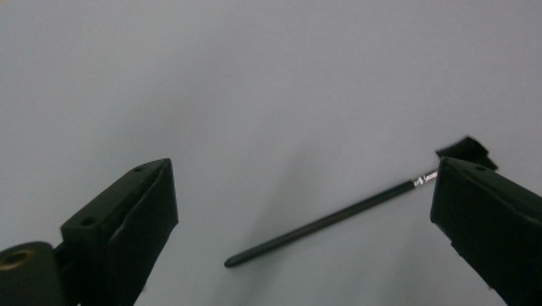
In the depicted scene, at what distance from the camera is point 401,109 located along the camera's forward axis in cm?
19.1

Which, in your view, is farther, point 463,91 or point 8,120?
point 8,120

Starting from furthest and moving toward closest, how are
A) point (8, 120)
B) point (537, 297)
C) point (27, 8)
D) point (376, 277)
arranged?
point (27, 8)
point (8, 120)
point (376, 277)
point (537, 297)

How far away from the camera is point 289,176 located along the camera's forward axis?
182 millimetres

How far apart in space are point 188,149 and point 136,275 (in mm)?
130

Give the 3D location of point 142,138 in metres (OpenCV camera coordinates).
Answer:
(-0.088, -0.010, 0.201)

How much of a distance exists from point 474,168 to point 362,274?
0.099m

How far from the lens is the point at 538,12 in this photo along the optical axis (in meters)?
0.209

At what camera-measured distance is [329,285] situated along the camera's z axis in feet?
0.517

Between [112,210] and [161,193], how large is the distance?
0.065 feet

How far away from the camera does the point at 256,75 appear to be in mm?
211

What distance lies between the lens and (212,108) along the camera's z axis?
0.205 m

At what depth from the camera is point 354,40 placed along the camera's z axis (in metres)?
0.214

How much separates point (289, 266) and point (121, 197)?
11.6 centimetres

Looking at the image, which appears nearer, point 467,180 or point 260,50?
point 467,180

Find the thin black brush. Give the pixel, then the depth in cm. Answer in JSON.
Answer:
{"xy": [328, 223], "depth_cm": 16.9}

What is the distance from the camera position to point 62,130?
0.209 meters

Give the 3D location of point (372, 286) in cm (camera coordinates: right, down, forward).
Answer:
(5.4, 7.2, 15.5)
